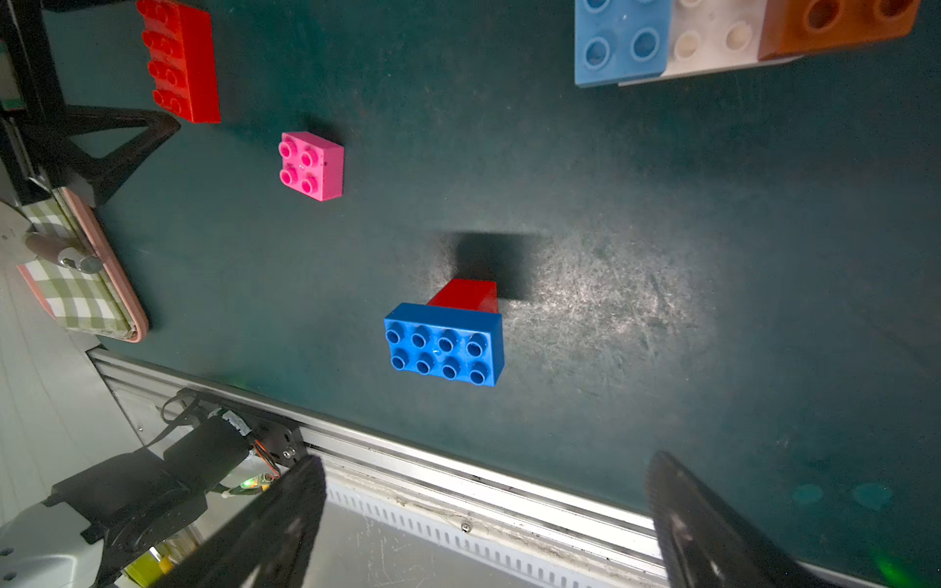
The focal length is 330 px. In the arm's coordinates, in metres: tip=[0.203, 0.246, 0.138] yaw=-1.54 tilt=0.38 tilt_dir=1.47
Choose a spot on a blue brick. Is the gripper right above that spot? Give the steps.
Blue brick: pixel (458, 329)
Where the gripper would land: (553, 292)
Offset right in the image ≈ -0.038 m
Offset up in the image ≈ -0.001 m
Image right, in the arm's axes = (cos(yaw), sin(yaw)) = (cos(-1.54), sin(-1.54)) = (0.031, -1.000)
Image up, in the arm's axes = (-sin(yaw), cos(yaw)) = (1.000, 0.031)
Move = offset right * image right + offset up * image up = -0.038 * (0.031, -1.000) + (-0.001) * (1.000, 0.031) = (-0.002, 0.038) m
Goal = tip + move = (0.203, 0.246) + (-0.002, 0.038) = (0.201, 0.284) m
Length of the move = sqrt((-0.002)^2 + 0.038^2) = 0.038 m
Lined up (within 0.02 m)? 0.038 >= 0.02, so no
